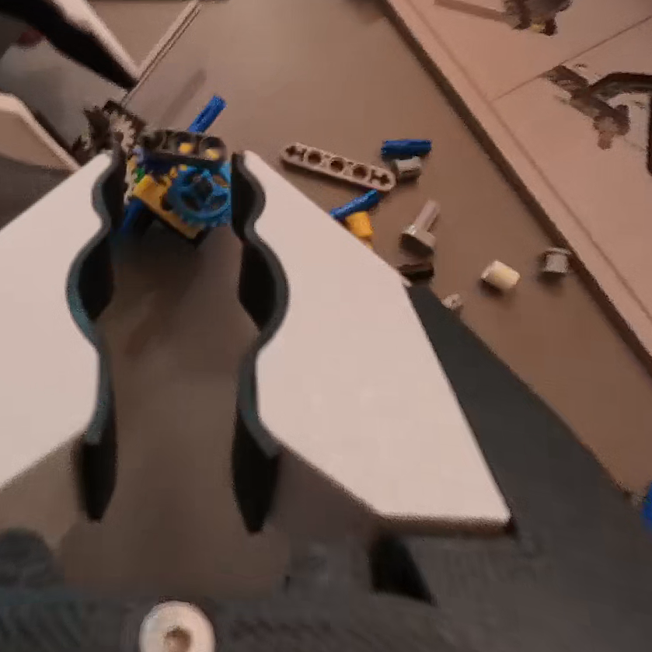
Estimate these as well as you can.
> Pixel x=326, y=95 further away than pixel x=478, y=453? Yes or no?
Yes
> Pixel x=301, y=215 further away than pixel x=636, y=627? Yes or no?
Yes
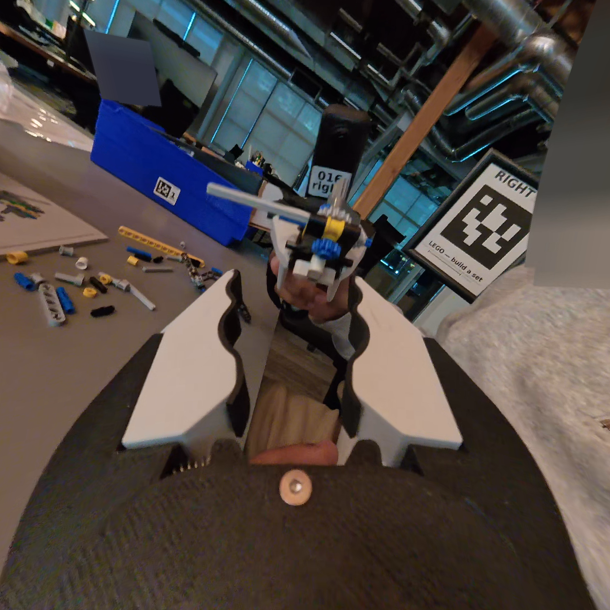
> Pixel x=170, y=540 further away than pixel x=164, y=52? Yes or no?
No
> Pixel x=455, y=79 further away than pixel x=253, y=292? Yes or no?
Yes
